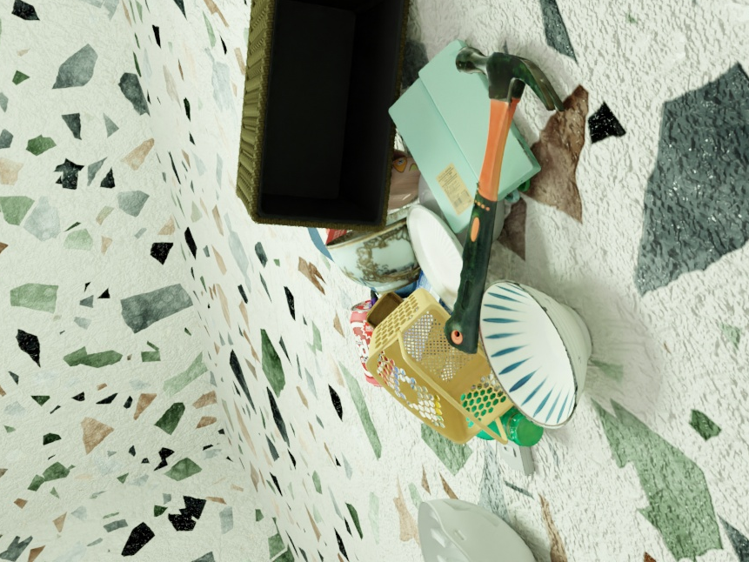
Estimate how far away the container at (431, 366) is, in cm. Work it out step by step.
Endpoints: (391, 311), (505, 442)
Real span ~ 21.9 cm
Span in the image = sqrt((505 - 391)**2 + (442 - 311)**2) = 174 px
Focal length ~ 800 px
Depth = focal length * real span / span in the image = 800 * 21.9 / 174 = 100.7 cm
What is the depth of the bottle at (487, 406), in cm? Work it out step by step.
Endpoints: (445, 435), (542, 434)
Real span ~ 13.4 cm
Span in the image = sqrt((542 - 445)**2 + (435 - 434)**2) = 97 px
Depth = focal length * real span / span in the image = 800 * 13.4 / 97 = 110.5 cm
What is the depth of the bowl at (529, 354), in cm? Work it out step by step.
Endpoints: (535, 289), (535, 424)
Real span ~ 15.3 cm
Span in the image = 424 - 289 = 135 px
Depth = focal length * real span / span in the image = 800 * 15.3 / 135 = 90.7 cm
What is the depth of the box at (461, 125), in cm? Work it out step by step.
Endpoints: (420, 69), (501, 199)
Real span ~ 17.8 cm
Span in the image = sqrt((501 - 420)**2 + (199 - 69)**2) = 153 px
Depth = focal length * real span / span in the image = 800 * 17.8 / 153 = 93.1 cm
